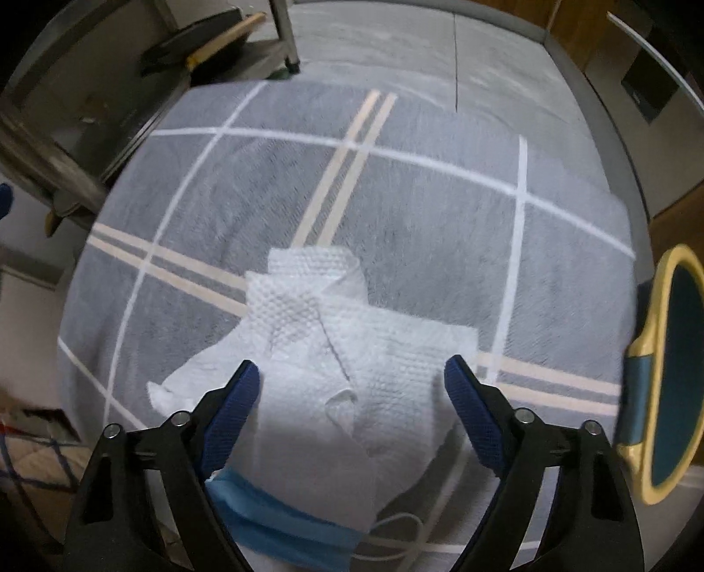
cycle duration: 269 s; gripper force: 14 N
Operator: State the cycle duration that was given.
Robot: The cycle duration is 269 s.
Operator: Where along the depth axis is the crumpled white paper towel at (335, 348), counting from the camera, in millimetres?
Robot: 140 millimeters.
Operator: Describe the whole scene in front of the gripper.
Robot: A grey surface covered in white and cream stripes fills most of the view, with crumpled white paper and a blue item with a thin white loop lying on it near the gripper. A yellow-rimmed object with a dark green centre is at the right edge, and a metal frame stands at the upper left. Pale floor tiles are visible at the top.
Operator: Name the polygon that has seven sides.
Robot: A heptagon.
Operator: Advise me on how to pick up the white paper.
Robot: Pinch a raised fold gently and lift slowly so the thin paper doesn't tear.
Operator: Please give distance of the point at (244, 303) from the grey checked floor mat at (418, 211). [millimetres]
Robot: 119 millimeters.
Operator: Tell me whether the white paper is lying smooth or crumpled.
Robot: The white paper is crumpled, with visible folds and creases.
